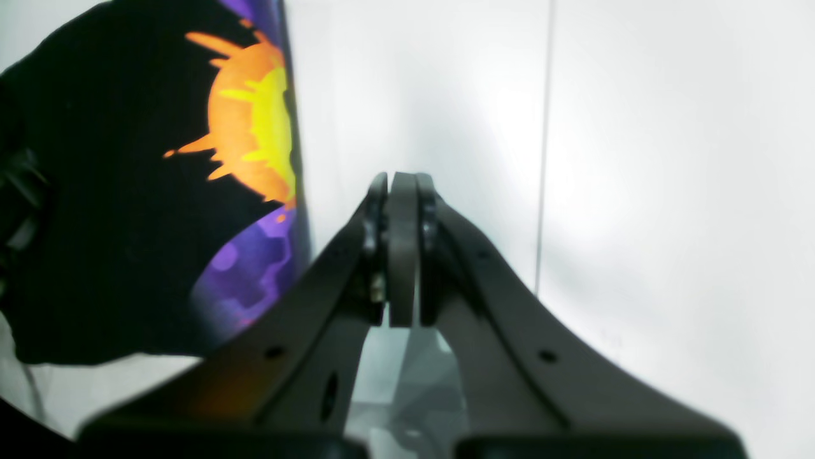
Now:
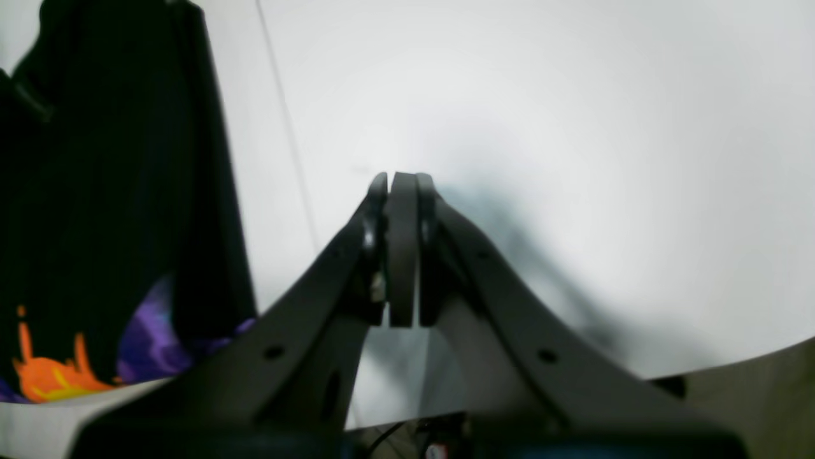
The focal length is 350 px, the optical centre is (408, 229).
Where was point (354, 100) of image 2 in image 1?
[620, 265]
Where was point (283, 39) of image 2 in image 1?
[557, 163]
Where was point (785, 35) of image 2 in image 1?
out of view
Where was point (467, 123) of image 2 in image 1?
[740, 342]
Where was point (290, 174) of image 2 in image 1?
hidden
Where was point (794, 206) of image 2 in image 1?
out of view
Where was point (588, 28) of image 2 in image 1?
out of view
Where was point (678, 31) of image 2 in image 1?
out of view
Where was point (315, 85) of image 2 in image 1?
[578, 230]
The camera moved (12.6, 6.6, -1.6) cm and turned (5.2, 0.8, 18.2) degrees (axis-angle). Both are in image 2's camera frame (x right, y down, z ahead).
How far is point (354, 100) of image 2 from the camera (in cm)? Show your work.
Match in image 1: (620, 265)
Lens distortion: small
With the camera's turn undone = (620, 265) rotated by (-5.2, -0.8, -18.2) degrees = (620, 229)
Shift in x = 620 - 354 = 266 px
Pixels from centre = 620 - 408 = 212 px
Depth = (focal length * move right - pixels from centre * move ahead) / shift = (350 * 12.6 - 212 * (-1.6)) / 266 = (4410 - (-339.2)) / 266 = 4749.2 / 266 = 17.9 cm
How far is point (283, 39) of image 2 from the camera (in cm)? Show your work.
Match in image 1: (557, 163)
Lens distortion: small
With the camera's turn undone = (557, 163) rotated by (-5.2, -0.8, -18.2) degrees = (526, 154)
Shift in x = 526 - 283 = 243 px
Pixels from centre = 526 - 408 = 118 px
Depth = (focal length * move right - pixels from centre * move ahead) / shift = (350 * 12.6 - 118 * (-1.6)) / 243 = (4410 - (-188.8)) / 243 = 4598.8 / 243 = 18.9 cm
